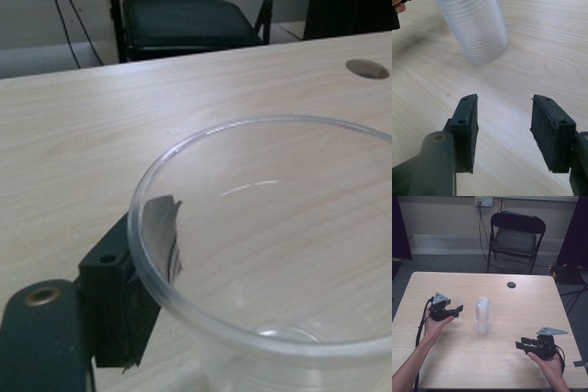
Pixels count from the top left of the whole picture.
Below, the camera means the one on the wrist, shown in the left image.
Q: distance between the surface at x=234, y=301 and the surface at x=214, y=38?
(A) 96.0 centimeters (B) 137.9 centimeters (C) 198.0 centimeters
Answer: (A) 96.0 centimeters
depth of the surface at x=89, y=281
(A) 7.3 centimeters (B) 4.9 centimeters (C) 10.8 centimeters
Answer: (A) 7.3 centimeters
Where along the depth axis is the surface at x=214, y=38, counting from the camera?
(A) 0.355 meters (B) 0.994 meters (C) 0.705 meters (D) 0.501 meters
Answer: (B) 0.994 meters
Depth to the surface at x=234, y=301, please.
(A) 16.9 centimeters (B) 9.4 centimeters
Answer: (A) 16.9 centimeters
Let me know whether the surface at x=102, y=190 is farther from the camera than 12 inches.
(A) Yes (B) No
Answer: (B) No
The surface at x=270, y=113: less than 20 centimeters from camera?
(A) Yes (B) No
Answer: (B) No
